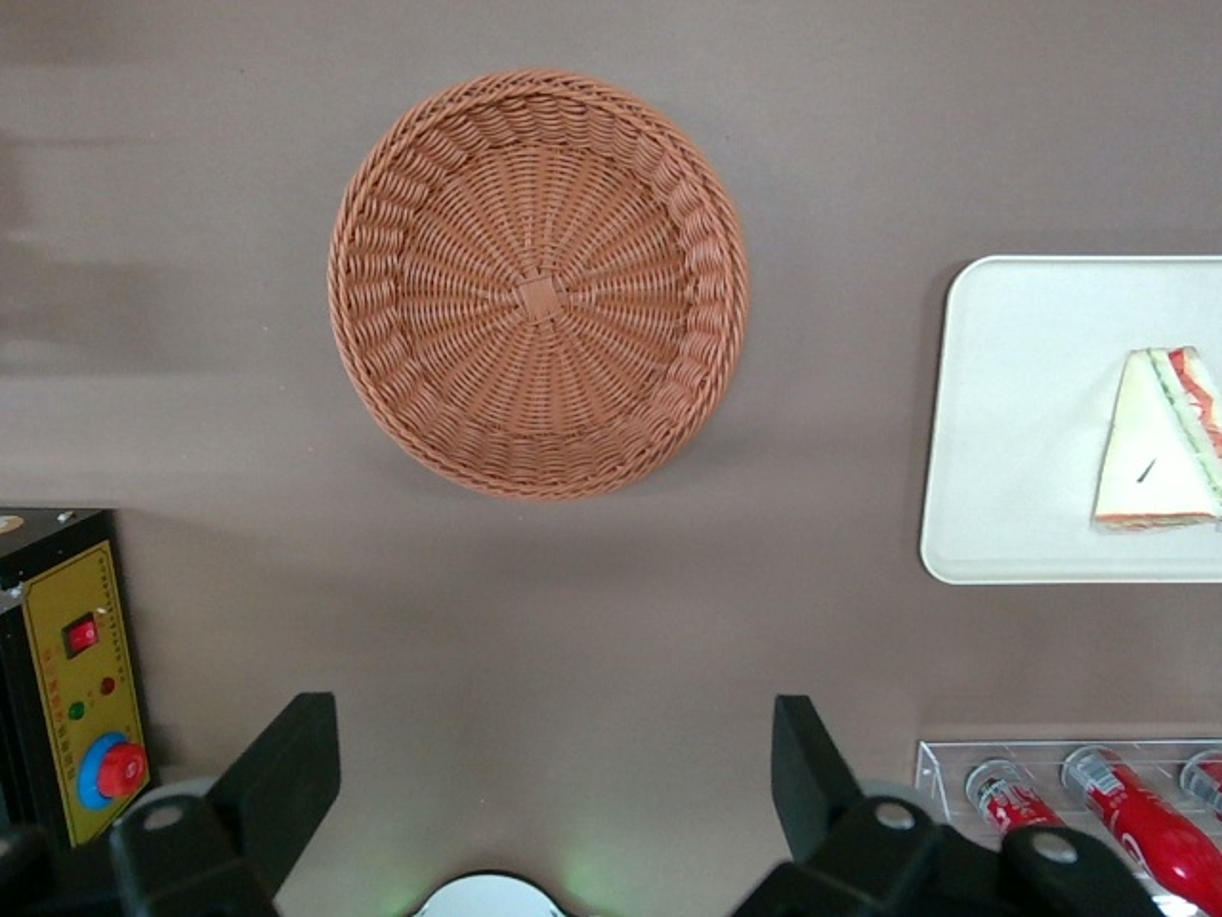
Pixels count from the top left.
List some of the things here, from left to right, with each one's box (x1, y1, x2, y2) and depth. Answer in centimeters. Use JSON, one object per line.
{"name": "yellow black control box", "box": [0, 508, 151, 848], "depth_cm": 56.8}
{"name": "round wicker basket", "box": [328, 71, 748, 499], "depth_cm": 55.5}
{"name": "clear plastic tray", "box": [915, 739, 1222, 917], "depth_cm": 67.2}
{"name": "white rectangular tray", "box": [920, 256, 1222, 585], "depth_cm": 57.9}
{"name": "red bottle", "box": [964, 758, 1064, 835], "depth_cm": 64.1}
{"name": "red bottle", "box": [1062, 745, 1222, 917], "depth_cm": 58.2}
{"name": "sandwich", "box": [1094, 346, 1222, 531], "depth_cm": 54.5}

